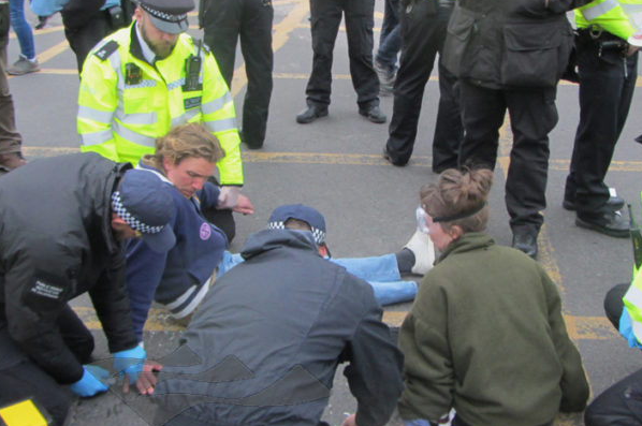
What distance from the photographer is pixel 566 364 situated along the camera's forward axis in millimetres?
3279

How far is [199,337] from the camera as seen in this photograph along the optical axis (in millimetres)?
2713

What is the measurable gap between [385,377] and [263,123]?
12.2 feet

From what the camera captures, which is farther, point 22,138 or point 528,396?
point 22,138

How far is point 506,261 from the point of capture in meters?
3.10

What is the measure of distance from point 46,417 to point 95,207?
0.81 metres

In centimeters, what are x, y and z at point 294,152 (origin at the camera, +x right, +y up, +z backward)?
(-20, 45, -633)

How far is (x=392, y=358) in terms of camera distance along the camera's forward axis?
2864 mm

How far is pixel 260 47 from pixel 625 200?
2.78 meters

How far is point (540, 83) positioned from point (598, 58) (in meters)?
0.75

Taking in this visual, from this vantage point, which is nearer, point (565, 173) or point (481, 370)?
point (481, 370)

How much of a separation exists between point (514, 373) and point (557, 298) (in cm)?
33

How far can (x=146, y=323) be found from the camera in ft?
14.1

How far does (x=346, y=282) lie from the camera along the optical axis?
279 cm

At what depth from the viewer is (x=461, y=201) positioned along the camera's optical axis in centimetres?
311

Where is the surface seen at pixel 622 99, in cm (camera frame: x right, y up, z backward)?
(186, 70, -509)

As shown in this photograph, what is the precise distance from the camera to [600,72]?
4902mm

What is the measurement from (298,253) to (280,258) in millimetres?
62

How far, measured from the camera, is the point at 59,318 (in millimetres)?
3763

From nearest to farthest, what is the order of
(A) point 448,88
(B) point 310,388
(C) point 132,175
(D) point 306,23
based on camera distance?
(B) point 310,388, (C) point 132,175, (A) point 448,88, (D) point 306,23

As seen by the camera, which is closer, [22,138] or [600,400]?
[600,400]

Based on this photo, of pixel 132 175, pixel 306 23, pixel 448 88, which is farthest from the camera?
pixel 306 23

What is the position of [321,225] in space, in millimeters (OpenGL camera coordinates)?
(3, -46, -3054)
